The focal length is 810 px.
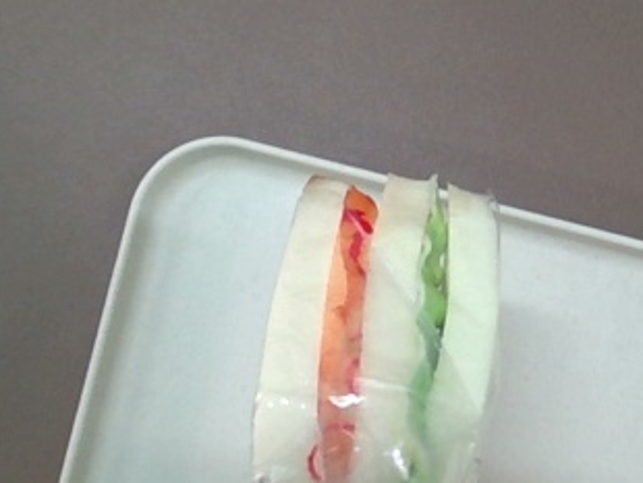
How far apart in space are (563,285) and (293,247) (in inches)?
6.08

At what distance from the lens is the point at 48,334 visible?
314 millimetres

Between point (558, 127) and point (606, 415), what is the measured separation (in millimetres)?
112

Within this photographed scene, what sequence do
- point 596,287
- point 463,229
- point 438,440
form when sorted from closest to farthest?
point 438,440, point 463,229, point 596,287

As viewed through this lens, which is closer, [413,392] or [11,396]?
[413,392]

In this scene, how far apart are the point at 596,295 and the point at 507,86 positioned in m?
0.09

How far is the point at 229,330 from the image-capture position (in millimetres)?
306

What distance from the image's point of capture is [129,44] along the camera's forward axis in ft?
1.06

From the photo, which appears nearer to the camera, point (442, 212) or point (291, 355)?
point (291, 355)

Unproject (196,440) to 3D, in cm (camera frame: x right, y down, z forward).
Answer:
(-4.6, 7.5, 30.3)

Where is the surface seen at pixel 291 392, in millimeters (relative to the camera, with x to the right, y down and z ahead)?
(-6, 30, 158)

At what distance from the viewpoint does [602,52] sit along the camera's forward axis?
30.7cm

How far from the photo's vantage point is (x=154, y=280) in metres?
0.31

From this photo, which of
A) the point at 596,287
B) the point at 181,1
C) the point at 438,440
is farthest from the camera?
the point at 181,1

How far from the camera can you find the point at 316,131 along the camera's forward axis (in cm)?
31.3

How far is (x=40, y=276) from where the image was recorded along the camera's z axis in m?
0.32

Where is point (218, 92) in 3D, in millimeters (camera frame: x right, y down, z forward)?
(-38, -56, 318)

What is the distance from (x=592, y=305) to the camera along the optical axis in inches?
11.69

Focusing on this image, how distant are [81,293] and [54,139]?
0.194ft

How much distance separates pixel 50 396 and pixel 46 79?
0.12 meters

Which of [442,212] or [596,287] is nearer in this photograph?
[442,212]

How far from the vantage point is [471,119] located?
0.31m

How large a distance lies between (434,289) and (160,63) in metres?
0.19
